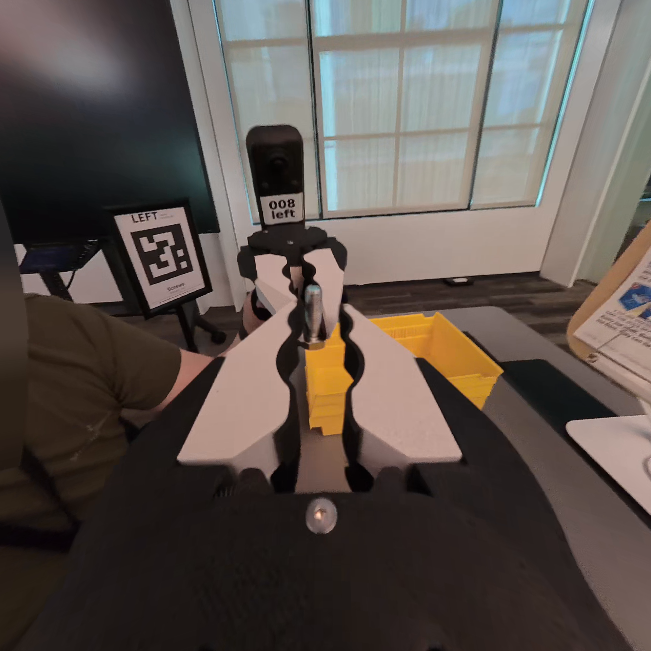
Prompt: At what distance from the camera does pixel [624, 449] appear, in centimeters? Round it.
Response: Maybe 39 centimeters.

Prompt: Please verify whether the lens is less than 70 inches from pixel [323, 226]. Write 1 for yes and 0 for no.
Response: 0

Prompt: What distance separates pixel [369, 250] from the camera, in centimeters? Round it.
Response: About 295 centimeters.

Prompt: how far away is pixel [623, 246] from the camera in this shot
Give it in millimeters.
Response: 2768 millimeters.

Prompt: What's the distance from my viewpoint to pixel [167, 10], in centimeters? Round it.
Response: Roughly 101 centimeters from the viewpoint.

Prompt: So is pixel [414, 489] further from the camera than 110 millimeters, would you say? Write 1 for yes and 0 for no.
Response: 0

